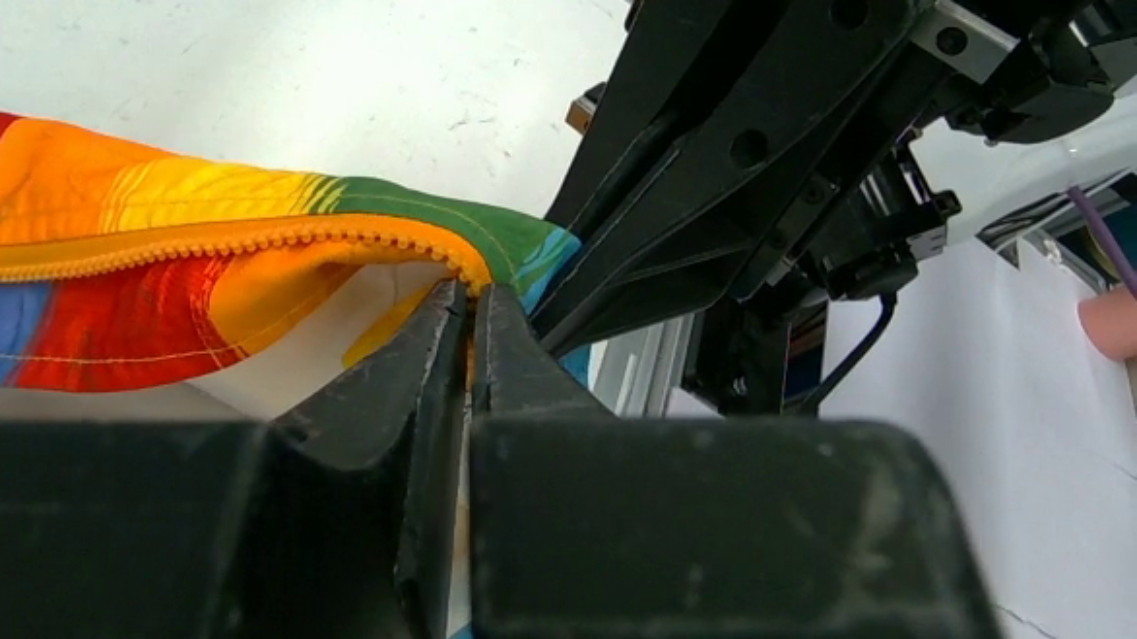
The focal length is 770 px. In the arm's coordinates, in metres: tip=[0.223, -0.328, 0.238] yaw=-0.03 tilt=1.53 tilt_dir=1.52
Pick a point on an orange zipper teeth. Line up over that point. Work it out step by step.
Orange zipper teeth: pixel (96, 255)
Spot straight below the gripper: (235, 539)
Gap right in the picture ≈ -0.071 m
Gap up in the picture ≈ 0.016 m
Picture right, in the arm's axes = (cos(yaw), sin(yaw)) = (cos(-0.03), sin(-0.03)) = (1.000, -0.030)
Picture up, in the arm's axes = (-sin(yaw), cos(yaw)) = (0.030, 1.000)
Move = gap right * picture right + gap up * picture up = -0.071 * (1.000, -0.030) + 0.016 * (0.030, 1.000) = (-0.071, 0.018) m
Target = tip + move = (0.223, -0.328) + (-0.071, 0.018) = (0.152, -0.310) m
Distance to move = sqrt((-0.071)^2 + 0.018^2) = 0.073 m
Lined up before the move (within 0.02 m)? 0.073 >= 0.02, so no
